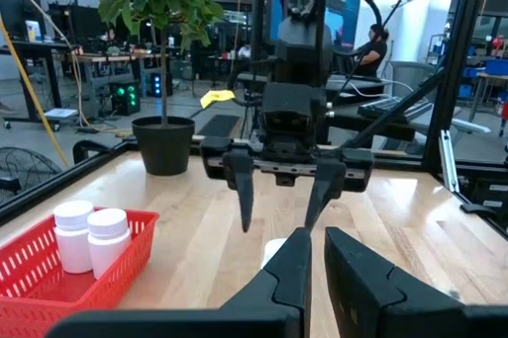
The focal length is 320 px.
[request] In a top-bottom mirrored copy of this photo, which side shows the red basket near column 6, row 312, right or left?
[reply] left
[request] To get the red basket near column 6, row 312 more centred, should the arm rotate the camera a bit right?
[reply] no
